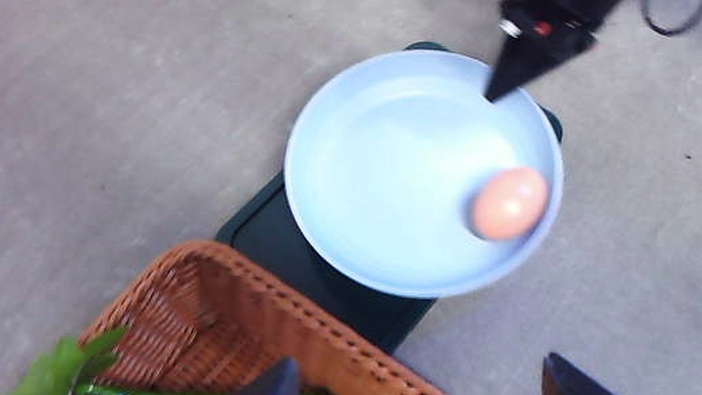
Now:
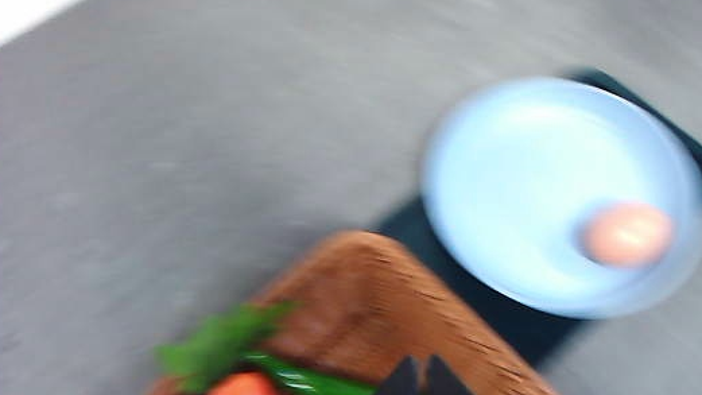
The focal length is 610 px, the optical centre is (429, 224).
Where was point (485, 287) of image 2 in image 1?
[340, 276]
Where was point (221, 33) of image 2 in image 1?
[37, 53]
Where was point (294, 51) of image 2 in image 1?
[118, 62]
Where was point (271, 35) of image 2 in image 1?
[91, 49]
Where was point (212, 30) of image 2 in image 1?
[26, 51]
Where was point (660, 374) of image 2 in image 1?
[517, 330]
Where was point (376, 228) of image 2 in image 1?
[223, 234]
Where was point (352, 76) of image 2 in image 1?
[183, 80]
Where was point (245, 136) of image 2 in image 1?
[73, 159]
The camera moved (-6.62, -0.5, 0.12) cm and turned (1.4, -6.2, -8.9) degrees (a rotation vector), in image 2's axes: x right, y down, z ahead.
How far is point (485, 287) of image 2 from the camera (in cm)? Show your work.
In image 1: (340, 276)
Lens distortion: small
With the camera's turn undone = (340, 276) rotated by (-1.4, 6.2, 8.9) degrees = (398, 281)
Shift in x = 398 - 485 = -87 px
Pixels from centre = 398 - 429 = -31 px
Depth = (focal length × move right - pixels from centre × move ahead) / shift = (610 × (-6.62) - (-31) × 0.12) / (-87) = (-4038.2 - (-3.72)) / (-87) = -4034.48 / (-87) = 46.4 cm
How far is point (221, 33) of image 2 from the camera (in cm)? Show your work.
In image 1: (37, 53)
Lens distortion: small
With the camera's turn undone = (37, 53) rotated by (-1.4, 6.2, 8.9) degrees = (154, 28)
Shift in x = 154 - 221 = -67 px
Pixels from centre = 154 - 429 = -275 px
Depth = (focal length × move right - pixels from centre × move ahead) / shift = (610 × (-6.62) - (-275) × 0.12) / (-67) = (-4038.2 - (-33)) / (-67) = -4005.2 / (-67) = 59.8 cm
